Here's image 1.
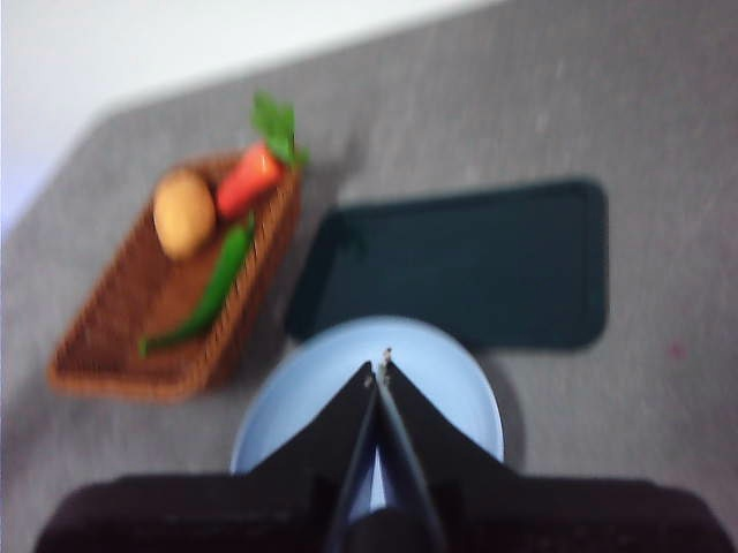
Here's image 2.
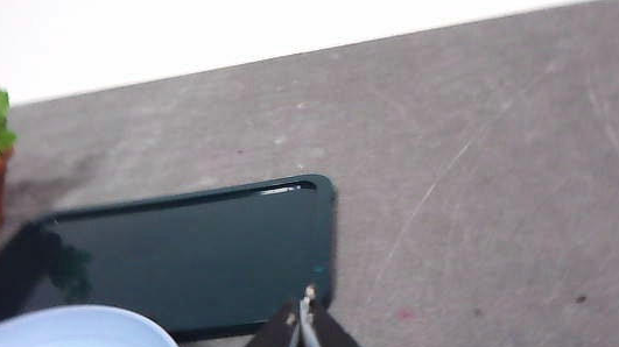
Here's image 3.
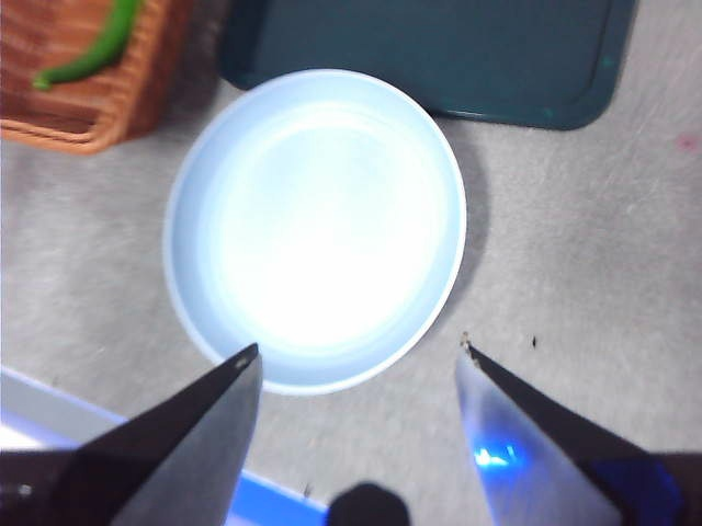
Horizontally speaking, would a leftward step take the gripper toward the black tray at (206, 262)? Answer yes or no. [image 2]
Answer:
yes
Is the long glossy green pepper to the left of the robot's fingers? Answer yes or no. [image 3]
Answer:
yes
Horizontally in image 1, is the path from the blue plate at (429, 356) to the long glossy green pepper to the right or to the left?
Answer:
left
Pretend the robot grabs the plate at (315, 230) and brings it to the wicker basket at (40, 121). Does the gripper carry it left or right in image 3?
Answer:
left
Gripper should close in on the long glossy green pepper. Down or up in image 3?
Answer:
up
